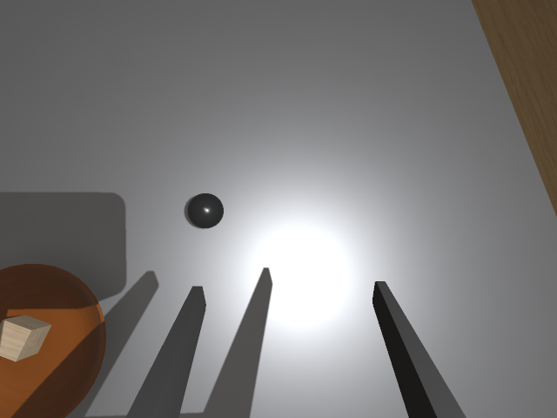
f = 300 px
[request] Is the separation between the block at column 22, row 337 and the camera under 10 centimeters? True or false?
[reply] false
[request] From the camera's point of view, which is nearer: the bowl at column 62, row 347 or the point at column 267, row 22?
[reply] bowl at column 62, row 347
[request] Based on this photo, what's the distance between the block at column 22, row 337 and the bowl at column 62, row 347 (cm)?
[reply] 4.0
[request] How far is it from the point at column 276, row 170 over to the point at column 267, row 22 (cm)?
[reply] 21.2
